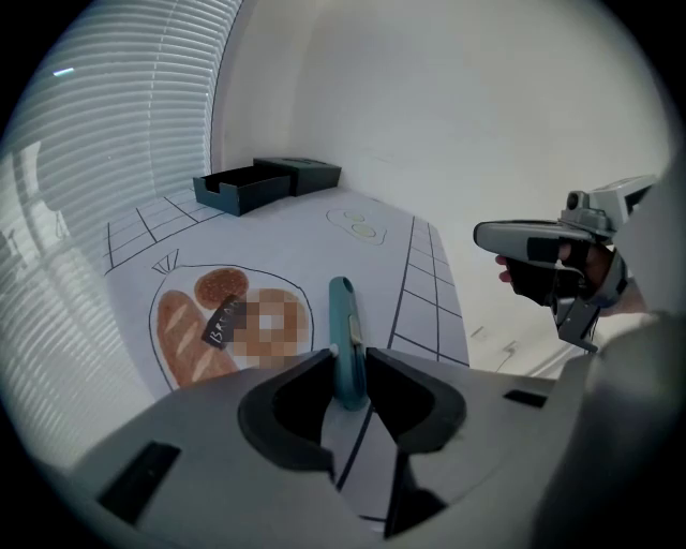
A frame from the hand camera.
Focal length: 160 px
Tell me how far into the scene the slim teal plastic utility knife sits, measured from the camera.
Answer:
11.6 centimetres.
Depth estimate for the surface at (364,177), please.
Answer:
47.1 centimetres.
